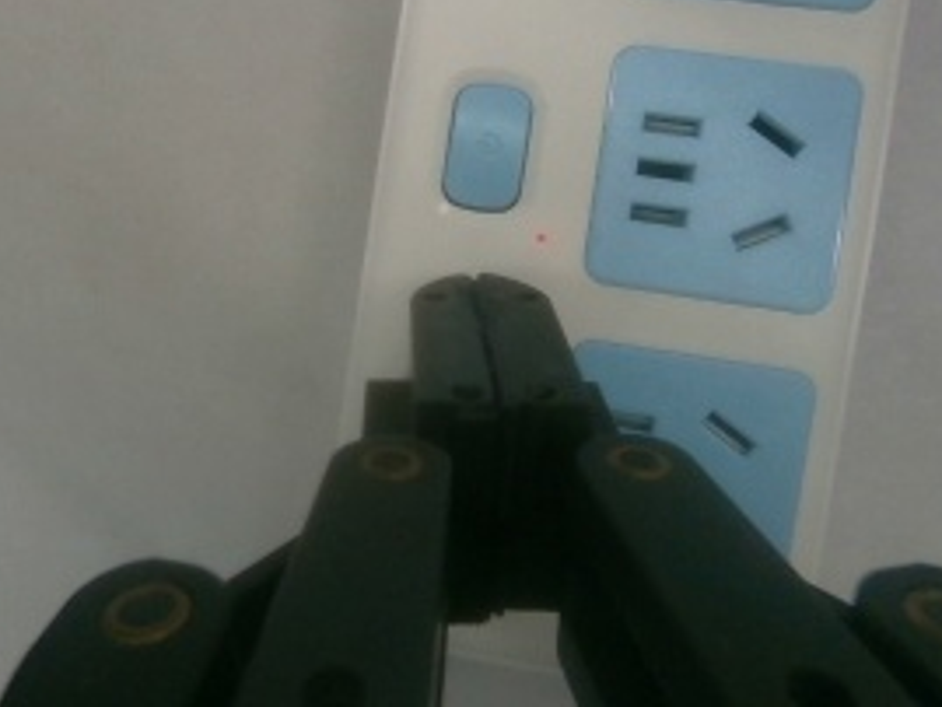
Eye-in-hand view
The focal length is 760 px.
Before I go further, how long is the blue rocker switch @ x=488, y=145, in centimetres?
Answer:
1.8 centimetres
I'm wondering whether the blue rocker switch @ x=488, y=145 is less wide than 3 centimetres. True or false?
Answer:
true
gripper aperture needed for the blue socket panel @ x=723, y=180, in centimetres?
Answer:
3.4 centimetres
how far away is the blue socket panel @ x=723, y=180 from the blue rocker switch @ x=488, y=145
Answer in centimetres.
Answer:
3.3 centimetres
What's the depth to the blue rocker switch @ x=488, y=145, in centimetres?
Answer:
10.9 centimetres
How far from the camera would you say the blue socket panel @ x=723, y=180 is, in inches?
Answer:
4.2 inches
